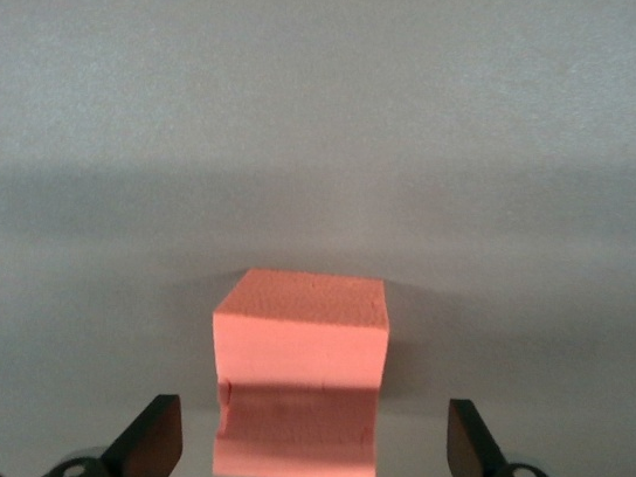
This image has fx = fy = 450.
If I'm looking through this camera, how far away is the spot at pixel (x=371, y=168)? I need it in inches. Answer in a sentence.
In camera coordinates, the spot at pixel (x=371, y=168) has a depth of 7.4 in.

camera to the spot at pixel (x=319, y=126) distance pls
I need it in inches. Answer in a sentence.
The estimated depth of the spot at pixel (x=319, y=126) from the camera is 7.3 in.

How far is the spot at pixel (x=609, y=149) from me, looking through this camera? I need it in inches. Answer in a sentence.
In camera coordinates, the spot at pixel (x=609, y=149) has a depth of 6.9 in.

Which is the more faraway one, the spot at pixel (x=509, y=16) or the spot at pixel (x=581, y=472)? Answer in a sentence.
Seen from the camera, of the spot at pixel (x=509, y=16) and the spot at pixel (x=581, y=472) the further one is the spot at pixel (x=581, y=472).

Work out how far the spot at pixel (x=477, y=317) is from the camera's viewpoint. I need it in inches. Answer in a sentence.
As far as I can tell, the spot at pixel (x=477, y=317) is 7.7 in from the camera.

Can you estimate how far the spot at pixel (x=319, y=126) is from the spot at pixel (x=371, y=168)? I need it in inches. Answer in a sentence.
The Euclidean distance from the spot at pixel (x=371, y=168) to the spot at pixel (x=319, y=126) measures 1.1 in.

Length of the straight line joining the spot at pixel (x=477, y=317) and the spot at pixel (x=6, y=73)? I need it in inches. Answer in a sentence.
The actual distance between the spot at pixel (x=477, y=317) and the spot at pixel (x=6, y=73) is close to 8.8 in.

